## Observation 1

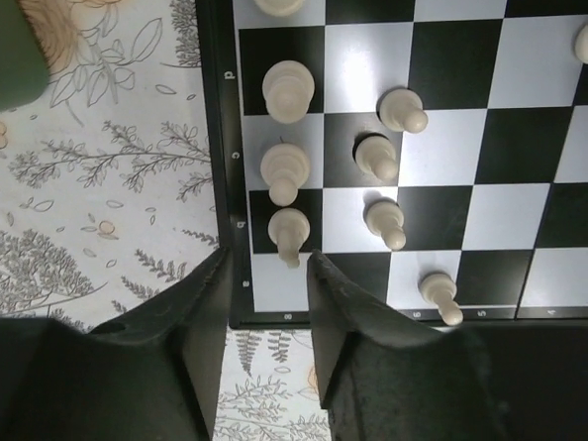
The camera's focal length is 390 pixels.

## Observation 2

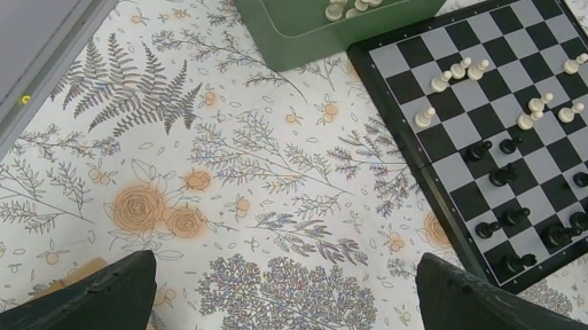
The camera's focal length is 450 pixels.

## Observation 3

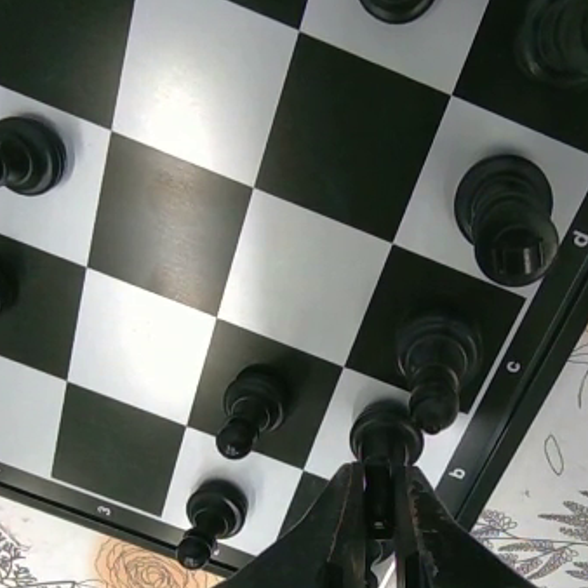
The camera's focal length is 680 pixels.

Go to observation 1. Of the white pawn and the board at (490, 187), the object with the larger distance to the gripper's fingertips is the board.
